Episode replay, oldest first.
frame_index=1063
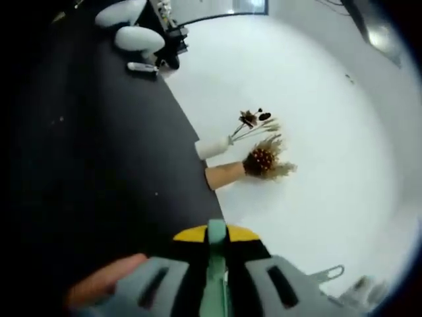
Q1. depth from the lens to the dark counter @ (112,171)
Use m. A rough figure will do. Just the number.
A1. 0.08

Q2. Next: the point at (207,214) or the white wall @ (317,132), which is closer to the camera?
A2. point at (207,214)

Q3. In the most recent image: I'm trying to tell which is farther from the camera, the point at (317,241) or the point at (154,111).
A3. point at (317,241)

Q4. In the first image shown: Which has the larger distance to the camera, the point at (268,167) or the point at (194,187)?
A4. point at (268,167)

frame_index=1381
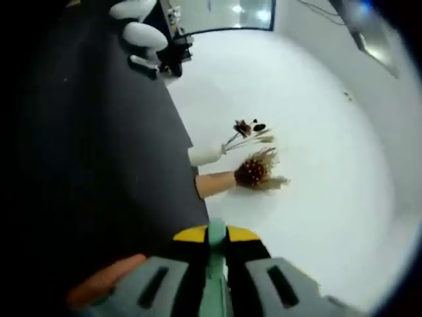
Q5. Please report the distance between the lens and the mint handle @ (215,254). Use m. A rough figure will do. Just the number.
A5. 0.09

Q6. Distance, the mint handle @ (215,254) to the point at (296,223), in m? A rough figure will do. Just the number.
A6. 0.60

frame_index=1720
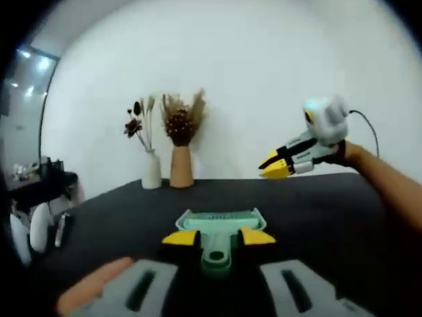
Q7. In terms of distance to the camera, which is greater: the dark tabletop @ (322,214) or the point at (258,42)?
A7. point at (258,42)

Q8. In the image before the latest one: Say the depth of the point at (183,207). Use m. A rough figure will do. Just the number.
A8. 0.27

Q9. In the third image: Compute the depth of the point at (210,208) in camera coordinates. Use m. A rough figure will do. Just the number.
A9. 0.31

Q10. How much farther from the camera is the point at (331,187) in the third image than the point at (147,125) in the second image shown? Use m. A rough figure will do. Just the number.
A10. 0.18

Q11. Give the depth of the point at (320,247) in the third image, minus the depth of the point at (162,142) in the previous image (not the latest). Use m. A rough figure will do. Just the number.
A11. -0.12

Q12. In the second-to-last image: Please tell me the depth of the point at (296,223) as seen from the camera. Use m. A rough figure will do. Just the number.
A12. 0.51

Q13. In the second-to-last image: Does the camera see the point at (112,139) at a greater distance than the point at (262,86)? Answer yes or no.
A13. no

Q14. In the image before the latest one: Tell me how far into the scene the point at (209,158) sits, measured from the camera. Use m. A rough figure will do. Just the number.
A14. 0.49

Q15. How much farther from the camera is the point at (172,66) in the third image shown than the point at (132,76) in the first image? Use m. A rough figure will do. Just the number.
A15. 0.45

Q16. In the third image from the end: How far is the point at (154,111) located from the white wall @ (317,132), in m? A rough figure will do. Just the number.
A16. 0.78

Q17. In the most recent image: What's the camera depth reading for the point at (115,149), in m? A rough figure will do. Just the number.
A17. 0.65

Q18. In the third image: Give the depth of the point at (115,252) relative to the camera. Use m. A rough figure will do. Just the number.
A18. 0.13

